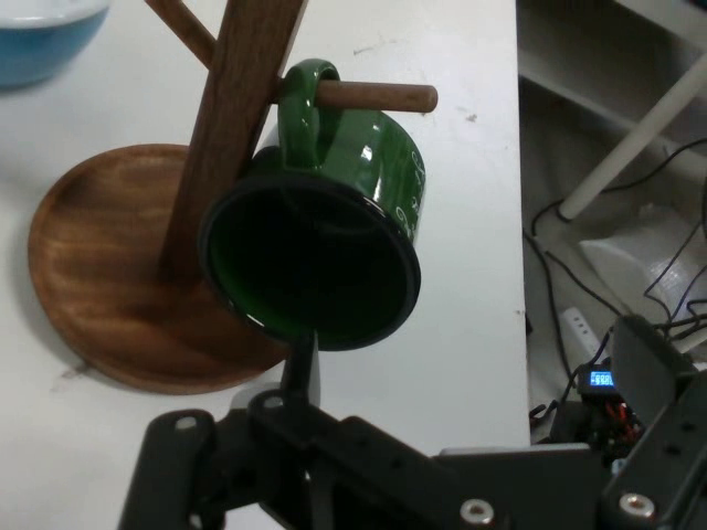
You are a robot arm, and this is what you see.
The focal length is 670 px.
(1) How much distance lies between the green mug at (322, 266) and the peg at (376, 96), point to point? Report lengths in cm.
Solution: 11 cm
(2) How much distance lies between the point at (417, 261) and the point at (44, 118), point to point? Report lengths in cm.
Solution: 25 cm
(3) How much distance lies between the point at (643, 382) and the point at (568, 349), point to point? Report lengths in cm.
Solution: 111 cm
